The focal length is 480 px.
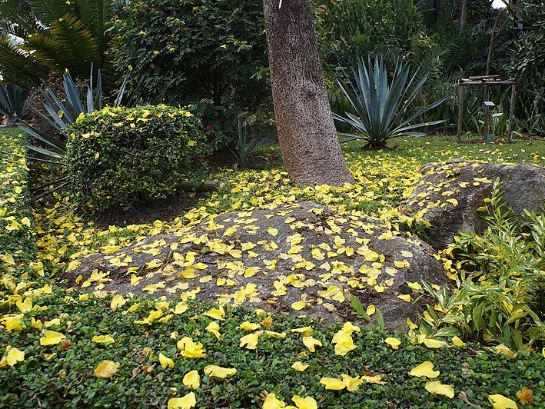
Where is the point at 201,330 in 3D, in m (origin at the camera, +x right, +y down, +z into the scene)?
(-0.28, 0.50, 1.88)

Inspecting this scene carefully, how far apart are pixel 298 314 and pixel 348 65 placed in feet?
29.5

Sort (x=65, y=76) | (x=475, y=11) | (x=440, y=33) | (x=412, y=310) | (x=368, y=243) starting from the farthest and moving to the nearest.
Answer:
(x=475, y=11) > (x=440, y=33) > (x=65, y=76) > (x=368, y=243) > (x=412, y=310)

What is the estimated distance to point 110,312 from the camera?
209 cm

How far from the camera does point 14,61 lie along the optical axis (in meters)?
10.1

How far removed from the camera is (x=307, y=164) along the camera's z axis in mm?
5065

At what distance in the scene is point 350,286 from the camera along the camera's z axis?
2.65 m

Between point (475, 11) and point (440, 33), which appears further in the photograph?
point (475, 11)

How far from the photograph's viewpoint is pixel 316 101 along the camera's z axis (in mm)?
5068

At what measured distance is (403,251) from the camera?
119 inches

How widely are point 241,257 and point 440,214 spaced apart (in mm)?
1650

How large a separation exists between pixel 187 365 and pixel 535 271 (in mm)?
1770

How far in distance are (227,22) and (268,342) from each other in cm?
498

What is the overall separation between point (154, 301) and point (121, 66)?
503cm

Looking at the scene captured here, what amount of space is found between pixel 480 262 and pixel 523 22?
986 cm

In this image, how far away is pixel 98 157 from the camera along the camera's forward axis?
434 centimetres

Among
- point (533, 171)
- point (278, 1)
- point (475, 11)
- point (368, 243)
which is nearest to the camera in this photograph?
point (368, 243)

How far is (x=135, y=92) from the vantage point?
20.4 feet

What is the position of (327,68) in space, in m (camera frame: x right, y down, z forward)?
(0.95, -2.34, 8.20)

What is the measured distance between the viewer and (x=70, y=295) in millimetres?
2332

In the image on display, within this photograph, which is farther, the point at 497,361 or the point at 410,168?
the point at 410,168

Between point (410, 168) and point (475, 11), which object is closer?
point (410, 168)

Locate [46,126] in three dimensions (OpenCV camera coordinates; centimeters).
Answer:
(-380, -131, 805)
